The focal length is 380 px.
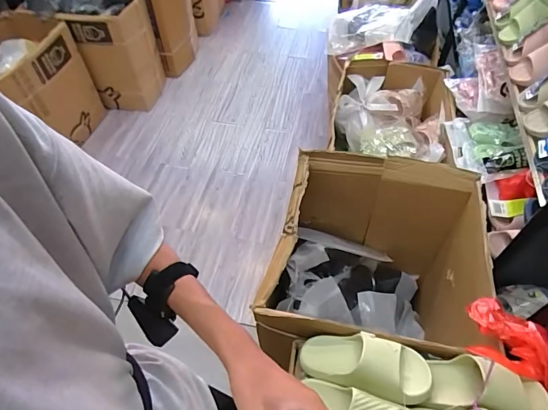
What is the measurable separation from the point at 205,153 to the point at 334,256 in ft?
4.462

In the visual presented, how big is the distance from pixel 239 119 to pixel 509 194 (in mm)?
1832

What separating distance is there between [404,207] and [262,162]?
123.1cm

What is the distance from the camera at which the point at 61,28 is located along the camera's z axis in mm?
2015

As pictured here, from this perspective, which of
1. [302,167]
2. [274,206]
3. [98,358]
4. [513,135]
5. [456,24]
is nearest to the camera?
[98,358]

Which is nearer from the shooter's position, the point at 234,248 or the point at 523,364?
the point at 523,364

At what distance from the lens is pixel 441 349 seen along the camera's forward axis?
2.300 ft

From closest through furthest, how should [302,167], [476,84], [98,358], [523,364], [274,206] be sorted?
[98,358]
[523,364]
[302,167]
[476,84]
[274,206]

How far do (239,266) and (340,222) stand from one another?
0.724m

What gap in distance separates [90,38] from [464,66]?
1.972 meters

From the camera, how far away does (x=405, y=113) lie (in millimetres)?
1548

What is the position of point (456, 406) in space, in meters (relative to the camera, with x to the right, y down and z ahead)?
(0.307, 0.339, 0.635)

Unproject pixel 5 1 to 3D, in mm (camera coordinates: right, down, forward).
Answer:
(-1473, -1115, 2069)

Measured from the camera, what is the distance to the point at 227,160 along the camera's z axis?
7.493 ft

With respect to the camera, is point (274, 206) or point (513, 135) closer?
point (513, 135)

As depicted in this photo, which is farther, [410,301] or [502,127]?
[410,301]

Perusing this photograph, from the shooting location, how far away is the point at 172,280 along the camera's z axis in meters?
0.461

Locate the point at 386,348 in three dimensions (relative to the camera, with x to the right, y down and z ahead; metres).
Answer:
(0.202, 0.258, 0.679)

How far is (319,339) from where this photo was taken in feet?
2.504

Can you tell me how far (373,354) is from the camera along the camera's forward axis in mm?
658

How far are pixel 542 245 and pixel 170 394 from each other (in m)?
0.788

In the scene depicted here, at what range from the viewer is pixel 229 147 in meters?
2.342

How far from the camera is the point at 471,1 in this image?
1.614m
